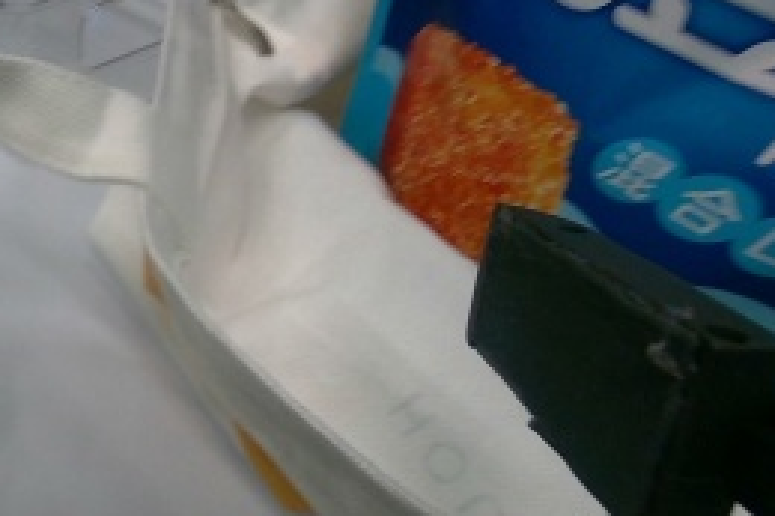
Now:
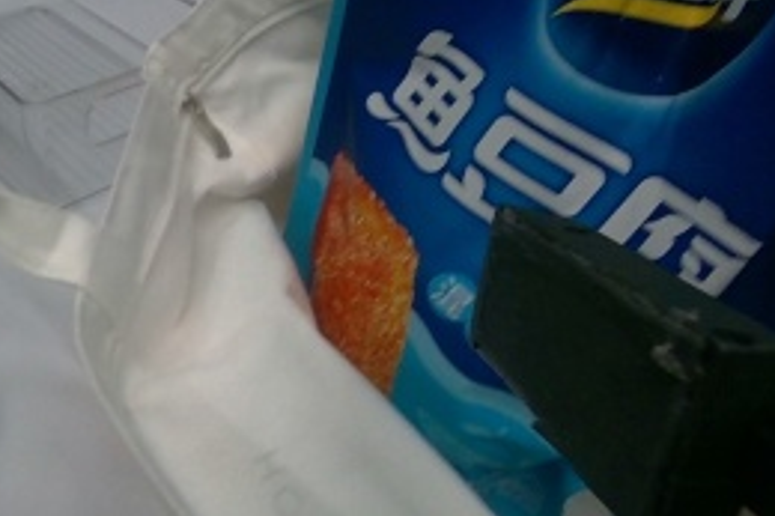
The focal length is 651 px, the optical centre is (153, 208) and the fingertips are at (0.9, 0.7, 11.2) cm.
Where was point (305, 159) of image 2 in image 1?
[368, 50]
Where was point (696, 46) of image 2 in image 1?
out of view
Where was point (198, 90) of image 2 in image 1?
out of view
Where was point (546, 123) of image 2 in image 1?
out of view
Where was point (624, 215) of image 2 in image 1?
out of view
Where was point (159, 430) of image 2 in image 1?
[263, 377]
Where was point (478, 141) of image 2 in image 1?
out of view
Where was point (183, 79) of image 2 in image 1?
out of view
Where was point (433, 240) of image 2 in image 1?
[602, 98]
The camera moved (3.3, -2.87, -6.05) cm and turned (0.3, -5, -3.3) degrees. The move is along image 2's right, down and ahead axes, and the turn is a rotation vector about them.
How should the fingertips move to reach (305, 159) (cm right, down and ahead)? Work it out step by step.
Match in image 1: (368, 50)
Lens distortion: small
Corrected for the turn = (368, 50) rotated by (-0.3, 5, 3.3) degrees = (442, 63)
Parallax in x = 442 - 305 = 137 px
Pixels from centre = 442 - 153 = 289 px
Depth = (focal length · move right - pixels from centre · move ahead) / parallax = (651 · 3.3 - 289 · (-6.05)) / 137 = (2148.3 - (-1748.45)) / 137 = 3896.75 / 137 = 28.4 cm
Right of the camera = (x - centre x) · depth / focal length = (305 - 153) · 28.4 / 651 = 6.6 cm
Down from the camera = (y - centre y) · depth / focal length = (159 - 208) · 28.4 / 651 = -2.1 cm
Offset = (right, down, depth) - fingertips = (6.6, -2.1, 28.4) - (0.9, 0.7, 11.2) = (5.7, -2.8, 17.2) cm
Would closing now pinch that exact spot? no
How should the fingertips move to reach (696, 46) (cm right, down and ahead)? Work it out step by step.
Match in image 1: out of view, so can't triangulate
Depth by eye ≈ 15.2 cm
Right of the camera = (x - centre x) · depth / focal length = (696 - 153) · 15.2 / 651 = 12.7 cm
Down from the camera = (y - centre y) · depth / focal length = (46 - 208) · 15.2 / 651 = -3.8 cm
Offset = (right, down, depth) - fingertips = (12.7, -3.8, 15.2) - (0.9, 0.7, 11.2) = (11.8, -4.5, 4.0) cm
Would closing now pinch that exact spot? no
